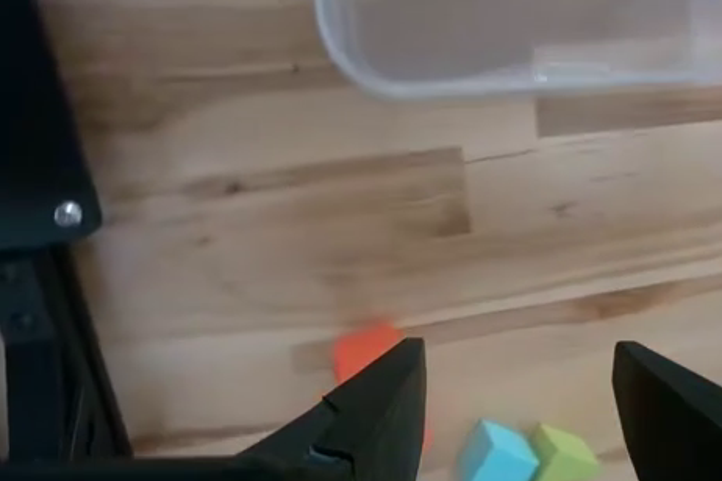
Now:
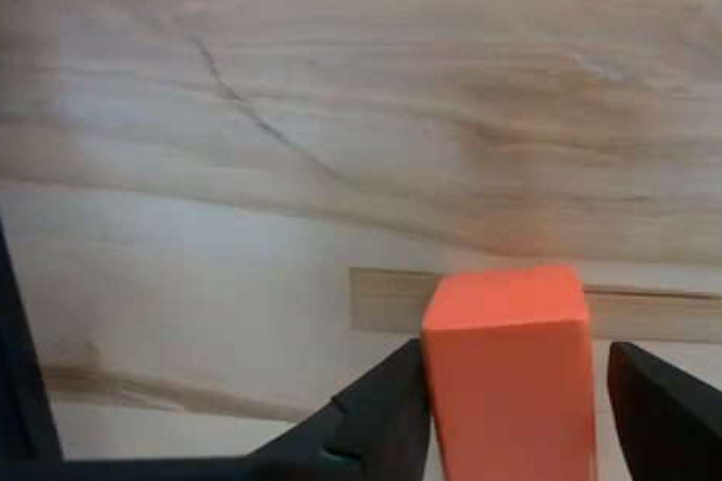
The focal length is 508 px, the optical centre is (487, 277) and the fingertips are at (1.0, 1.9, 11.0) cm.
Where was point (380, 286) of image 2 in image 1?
[305, 351]
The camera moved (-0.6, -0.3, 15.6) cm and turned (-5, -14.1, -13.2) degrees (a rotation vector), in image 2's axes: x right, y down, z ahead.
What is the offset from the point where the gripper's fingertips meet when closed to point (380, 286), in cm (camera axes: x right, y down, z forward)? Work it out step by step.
Same point in image 1: (305, 351)
Lens distortion: small
Without the rotation = (305, 351) rotated by (5, 14.1, 13.2) degrees = (431, 277)
Parallax in x = 431 − 380 = 51 px
Pixels from centre = 431 − 487 = -56 px
Depth = (focal length × move right − pixels from centre × move ahead) ÷ parallax = (508 × (-0.6) − (-56) × 15.6) ÷ 51 = (-304.8 − (-873.6)) ÷ 51 = 568.8 ÷ 51 = 11.2 cm
Right of the camera = (x − centre x) × depth ÷ focal length = (380 − 487) × 11.2 ÷ 508 = -2.4 cm
Down from the camera = (y − centre y) × depth ÷ focal length = (286 − 277) × 11.2 ÷ 508 = 0.2 cm
Offset = (right, down, depth) − fingertips = (-2.4, 0.2, 11.2) − (1.0, 1.9, 11.0) = (-3.4, -1.7, 0.2) cm
Between the fingers? maybe
